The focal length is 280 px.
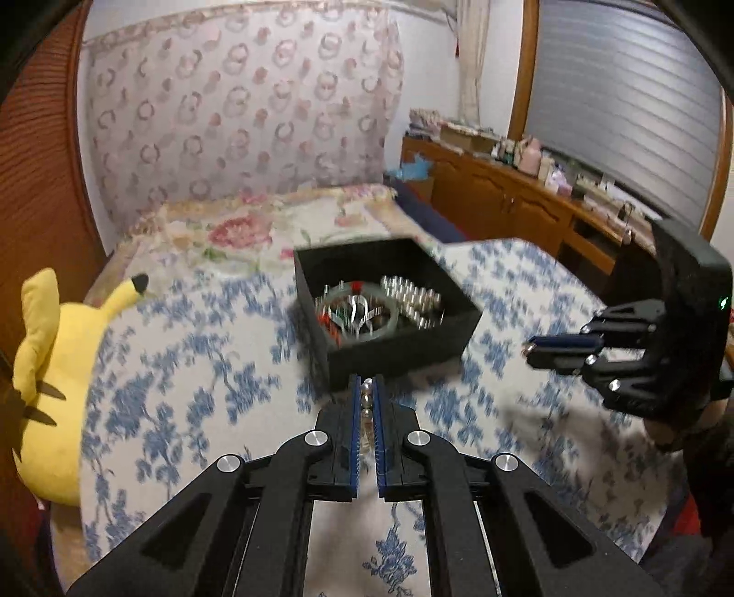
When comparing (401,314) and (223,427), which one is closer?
(223,427)

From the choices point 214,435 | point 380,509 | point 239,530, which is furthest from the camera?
point 214,435

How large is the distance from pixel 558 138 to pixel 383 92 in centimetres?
130.6

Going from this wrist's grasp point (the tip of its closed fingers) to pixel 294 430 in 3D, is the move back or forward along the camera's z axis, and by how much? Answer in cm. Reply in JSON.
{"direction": "forward", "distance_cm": 5.7}

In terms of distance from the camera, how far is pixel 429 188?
6.041 ft

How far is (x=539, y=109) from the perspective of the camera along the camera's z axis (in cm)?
128.2

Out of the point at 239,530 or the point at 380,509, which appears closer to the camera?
the point at 239,530

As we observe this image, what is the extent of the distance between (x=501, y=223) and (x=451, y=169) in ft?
1.783

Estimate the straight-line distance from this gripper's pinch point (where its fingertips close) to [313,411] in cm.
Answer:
9.1

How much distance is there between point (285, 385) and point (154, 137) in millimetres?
2058

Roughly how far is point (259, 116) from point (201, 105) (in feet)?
1.420

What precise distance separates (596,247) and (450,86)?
181.9cm

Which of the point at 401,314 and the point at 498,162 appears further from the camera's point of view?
the point at 498,162

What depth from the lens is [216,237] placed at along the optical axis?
0.951m

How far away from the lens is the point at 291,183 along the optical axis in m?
1.916

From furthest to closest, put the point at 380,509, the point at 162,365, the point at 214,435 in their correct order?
the point at 162,365 > the point at 214,435 > the point at 380,509

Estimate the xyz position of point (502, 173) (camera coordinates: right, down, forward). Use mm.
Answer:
(773, -790, 1329)

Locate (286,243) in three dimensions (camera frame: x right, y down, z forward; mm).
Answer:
(-278, -240, 939)

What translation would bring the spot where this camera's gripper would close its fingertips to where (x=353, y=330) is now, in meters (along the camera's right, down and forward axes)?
(-0.011, -0.019, 0.117)

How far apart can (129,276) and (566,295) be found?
1101 mm

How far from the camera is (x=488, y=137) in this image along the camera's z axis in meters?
1.466

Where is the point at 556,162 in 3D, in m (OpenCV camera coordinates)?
(1.229, -0.966, 1.325)

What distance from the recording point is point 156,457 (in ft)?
0.485

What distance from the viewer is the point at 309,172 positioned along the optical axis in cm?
191.9

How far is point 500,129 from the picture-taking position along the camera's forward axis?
5.225 feet

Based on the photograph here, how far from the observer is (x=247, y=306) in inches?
10.86

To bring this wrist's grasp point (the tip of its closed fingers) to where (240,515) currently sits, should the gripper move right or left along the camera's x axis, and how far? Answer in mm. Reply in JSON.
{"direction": "left", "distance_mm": 34}
